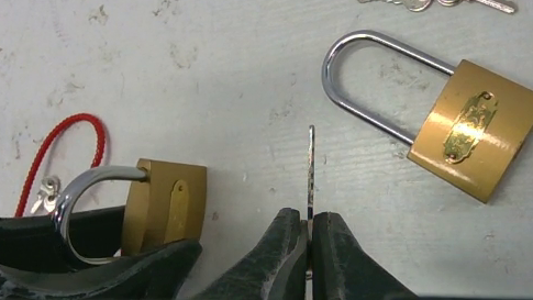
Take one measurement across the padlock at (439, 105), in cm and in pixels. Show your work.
Real size ~ 11.5 cm
Edge pixels: (333, 44), (518, 151)
Size in pixels = sqrt((518 - 333)**2 + (151 - 44)**2) = 214 px
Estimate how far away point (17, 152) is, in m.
0.39
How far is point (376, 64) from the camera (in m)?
0.27
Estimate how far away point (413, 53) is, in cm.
25.0
